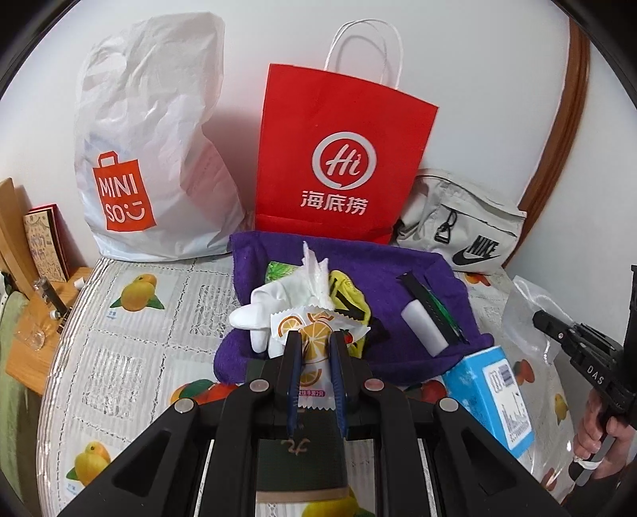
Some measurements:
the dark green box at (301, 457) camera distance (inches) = 5.6
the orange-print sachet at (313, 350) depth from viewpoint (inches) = 4.9
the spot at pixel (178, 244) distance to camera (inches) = 11.2
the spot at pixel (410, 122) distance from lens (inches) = 10.2
